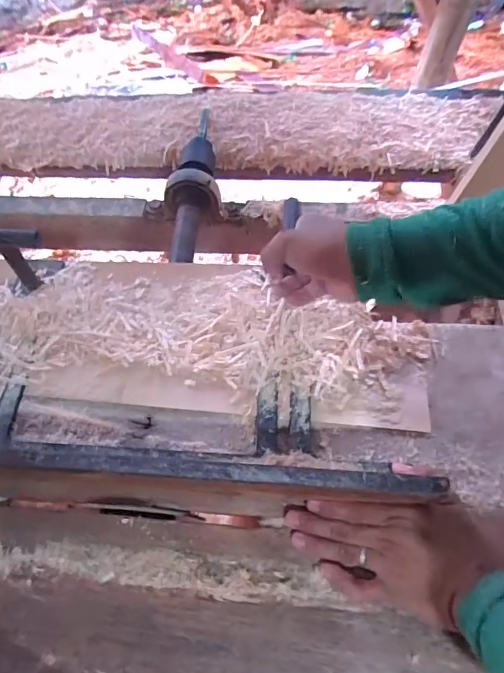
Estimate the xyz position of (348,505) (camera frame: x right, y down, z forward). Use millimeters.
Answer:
(93, 162, 415)

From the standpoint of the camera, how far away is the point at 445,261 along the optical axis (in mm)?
344

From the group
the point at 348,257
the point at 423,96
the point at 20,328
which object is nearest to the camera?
the point at 348,257

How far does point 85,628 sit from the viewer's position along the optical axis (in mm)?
397

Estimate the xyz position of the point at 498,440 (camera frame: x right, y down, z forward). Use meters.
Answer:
(0.265, 0.112, 0.470)

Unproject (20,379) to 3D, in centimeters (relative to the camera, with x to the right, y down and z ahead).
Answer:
(-27.8, 5.2, 50.2)

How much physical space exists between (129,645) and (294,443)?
24.1 centimetres

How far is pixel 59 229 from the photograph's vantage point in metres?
0.765

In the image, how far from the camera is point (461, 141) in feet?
2.640

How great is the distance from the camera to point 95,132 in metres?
0.839

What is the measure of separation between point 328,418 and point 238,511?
5.43 inches

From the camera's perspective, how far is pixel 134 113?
0.862 m

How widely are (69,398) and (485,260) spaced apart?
448 mm

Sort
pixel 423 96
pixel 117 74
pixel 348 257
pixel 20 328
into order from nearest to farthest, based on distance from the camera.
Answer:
pixel 348 257 → pixel 20 328 → pixel 423 96 → pixel 117 74

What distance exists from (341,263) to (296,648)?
0.347 meters

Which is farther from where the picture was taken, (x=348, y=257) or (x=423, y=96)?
(x=423, y=96)

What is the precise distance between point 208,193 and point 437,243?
44.8 cm

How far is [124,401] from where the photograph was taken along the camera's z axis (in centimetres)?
49.2

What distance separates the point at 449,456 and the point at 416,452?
3.4 cm

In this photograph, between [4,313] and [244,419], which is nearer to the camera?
[244,419]

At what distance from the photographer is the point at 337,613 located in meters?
0.399

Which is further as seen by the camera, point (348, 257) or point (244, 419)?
point (244, 419)

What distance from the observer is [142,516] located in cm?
43.5
